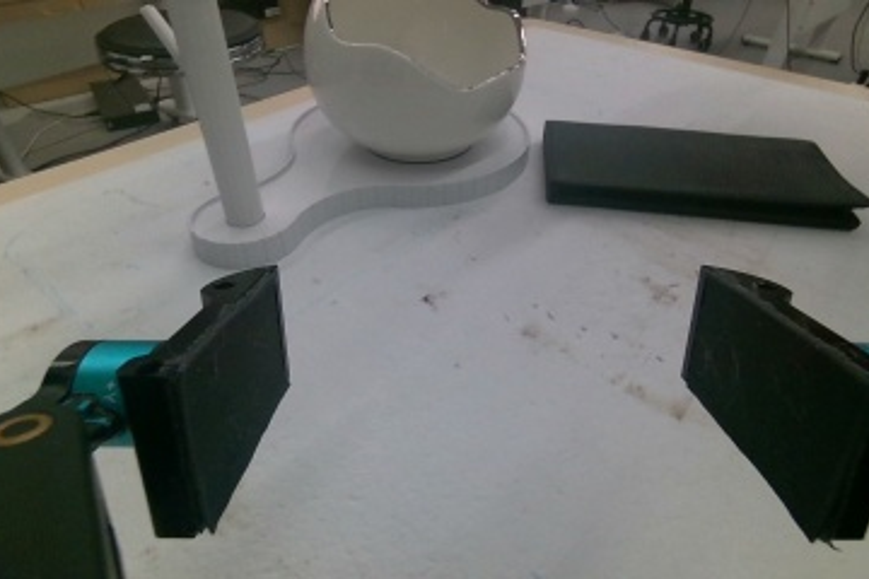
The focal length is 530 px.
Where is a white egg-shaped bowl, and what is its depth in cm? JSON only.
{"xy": [411, 61], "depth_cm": 26.7}
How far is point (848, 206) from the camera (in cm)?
30.0
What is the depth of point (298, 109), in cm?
44.4
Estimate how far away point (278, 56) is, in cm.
251.8
